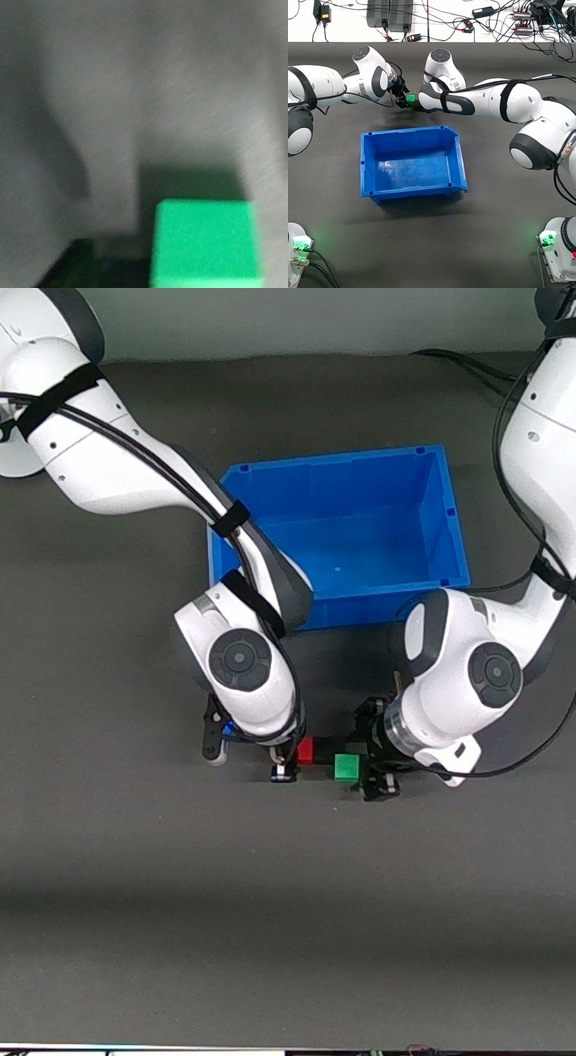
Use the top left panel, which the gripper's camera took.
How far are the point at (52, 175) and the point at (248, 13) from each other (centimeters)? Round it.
Approx. 9 cm
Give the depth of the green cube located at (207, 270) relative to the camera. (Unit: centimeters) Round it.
Approx. 14 cm
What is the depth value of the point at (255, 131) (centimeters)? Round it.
Approx. 15 cm
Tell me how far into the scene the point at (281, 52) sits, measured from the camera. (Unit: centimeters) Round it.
Approx. 13 cm
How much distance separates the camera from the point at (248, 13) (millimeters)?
Approx. 127 mm
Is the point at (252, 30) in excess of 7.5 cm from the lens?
Yes
